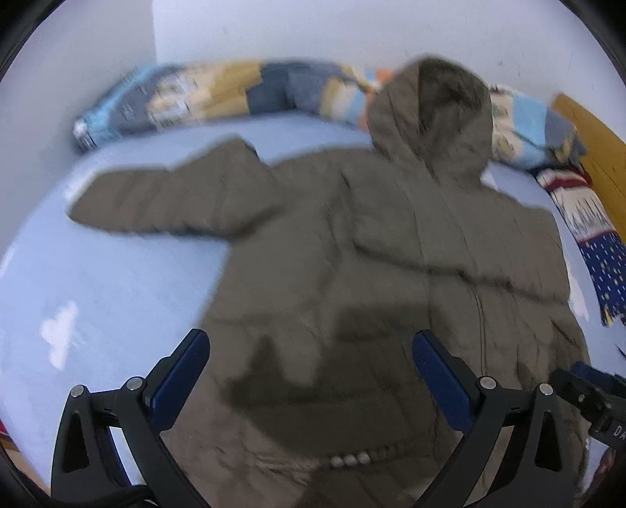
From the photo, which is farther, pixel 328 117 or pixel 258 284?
pixel 328 117

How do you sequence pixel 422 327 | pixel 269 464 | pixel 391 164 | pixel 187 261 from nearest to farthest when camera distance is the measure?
1. pixel 269 464
2. pixel 422 327
3. pixel 187 261
4. pixel 391 164

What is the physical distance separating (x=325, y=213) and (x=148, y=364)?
0.232 meters

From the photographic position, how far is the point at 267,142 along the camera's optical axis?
16.13 inches

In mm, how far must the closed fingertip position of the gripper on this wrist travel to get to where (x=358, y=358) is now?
59

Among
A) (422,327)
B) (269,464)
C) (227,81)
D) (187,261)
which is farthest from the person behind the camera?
(227,81)

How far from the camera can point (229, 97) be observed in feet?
1.426

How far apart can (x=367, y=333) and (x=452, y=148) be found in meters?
0.365

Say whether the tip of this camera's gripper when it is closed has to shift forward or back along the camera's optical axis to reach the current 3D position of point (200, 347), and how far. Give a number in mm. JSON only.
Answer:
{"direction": "back", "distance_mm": 38}

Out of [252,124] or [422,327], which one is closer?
[422,327]

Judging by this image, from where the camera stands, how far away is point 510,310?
19.0cm

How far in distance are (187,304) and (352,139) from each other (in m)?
0.425

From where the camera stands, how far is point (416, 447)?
120 millimetres

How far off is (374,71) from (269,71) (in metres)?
0.284

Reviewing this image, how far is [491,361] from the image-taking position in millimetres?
159

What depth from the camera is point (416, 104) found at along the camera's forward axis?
30.3 centimetres

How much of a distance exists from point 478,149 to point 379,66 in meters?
0.661

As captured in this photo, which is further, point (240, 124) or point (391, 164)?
point (240, 124)

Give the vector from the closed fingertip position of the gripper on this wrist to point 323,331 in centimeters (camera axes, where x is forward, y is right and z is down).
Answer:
(4.3, 1.0, 1.8)

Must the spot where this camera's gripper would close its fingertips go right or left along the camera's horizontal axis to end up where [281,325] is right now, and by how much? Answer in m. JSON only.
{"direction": "left", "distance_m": 0.021}

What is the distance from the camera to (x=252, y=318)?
17.3cm

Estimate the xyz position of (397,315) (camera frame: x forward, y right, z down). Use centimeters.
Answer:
(18.2, 7.0, 4.4)

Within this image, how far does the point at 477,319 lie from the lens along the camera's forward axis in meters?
0.183

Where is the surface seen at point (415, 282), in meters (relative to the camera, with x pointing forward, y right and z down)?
(0.202, 0.094, 0.020)

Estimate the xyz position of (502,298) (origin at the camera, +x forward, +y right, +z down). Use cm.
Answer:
(19.9, 20.9, 4.1)

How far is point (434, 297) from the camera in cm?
19.5

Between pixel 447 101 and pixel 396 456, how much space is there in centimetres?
56.6
